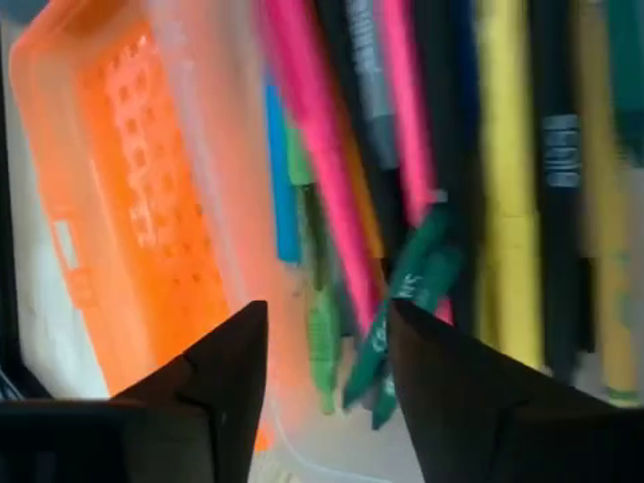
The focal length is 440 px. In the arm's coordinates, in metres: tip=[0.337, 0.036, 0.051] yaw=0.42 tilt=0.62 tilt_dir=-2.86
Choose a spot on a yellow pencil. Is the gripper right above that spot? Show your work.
Yellow pencil: at (604, 163)
Spot straight below the gripper: (389, 280)
Error right in the image ≈ 0.051 m
Error up in the image ≈ 0.038 m
Image right, in the arm's axes = (cos(yaw), sin(yaw)) = (cos(0.42), sin(0.42)) = (0.913, 0.408)
Image up, in the arm's axes = (-sin(yaw), cos(yaw)) = (-0.408, 0.913)
Move = error right × image right + error up × image up = 0.051 × (0.913, 0.408) + 0.038 × (-0.408, 0.913) = (0.031, 0.056) m
Goal = tip + move = (0.337, 0.036) + (0.031, 0.056) = (0.368, 0.092) m
Distance to move = √(0.031² + 0.056²) = 0.064 m
Lined up (within 0.02 m)? 0.064 ≥ 0.02, so no
